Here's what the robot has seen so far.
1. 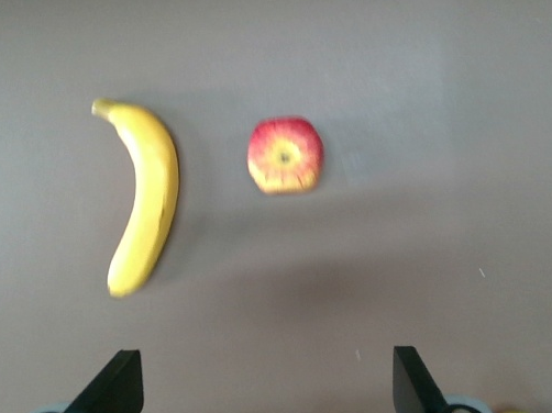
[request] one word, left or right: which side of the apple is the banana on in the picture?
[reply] left
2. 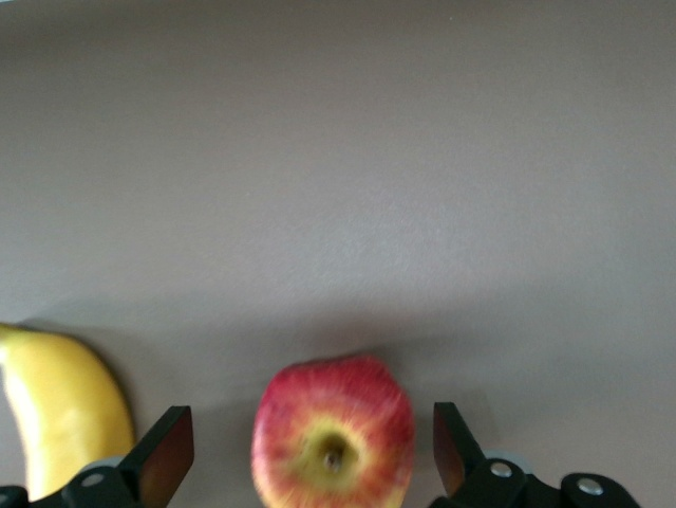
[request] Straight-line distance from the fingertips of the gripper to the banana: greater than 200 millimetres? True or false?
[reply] false
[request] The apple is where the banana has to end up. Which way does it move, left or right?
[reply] right
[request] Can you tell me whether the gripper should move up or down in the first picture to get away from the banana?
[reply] down
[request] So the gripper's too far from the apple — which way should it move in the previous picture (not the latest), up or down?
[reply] up
